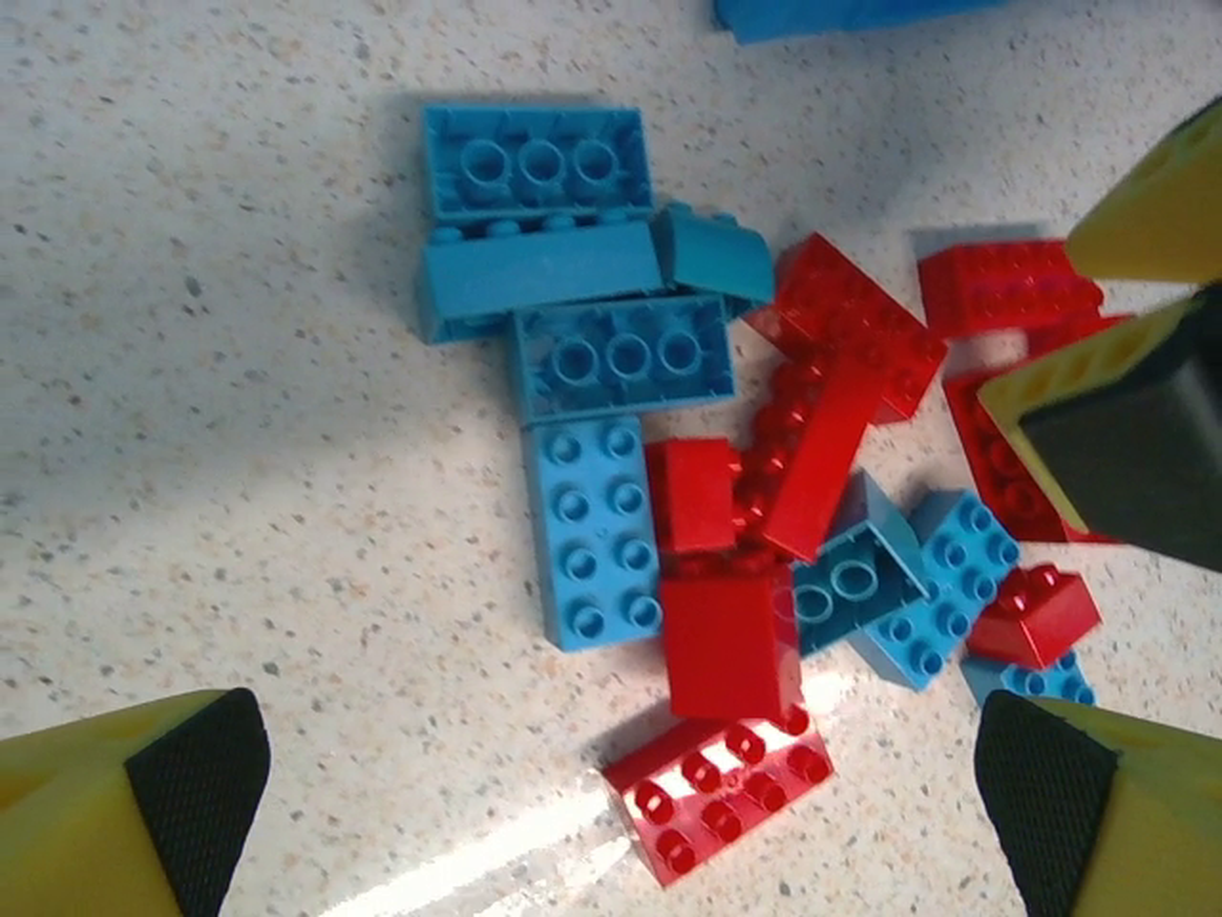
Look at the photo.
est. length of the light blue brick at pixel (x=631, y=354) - 6.5 centimetres
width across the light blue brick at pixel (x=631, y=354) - 3.1 centimetres
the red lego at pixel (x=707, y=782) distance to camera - 21.5 centimetres
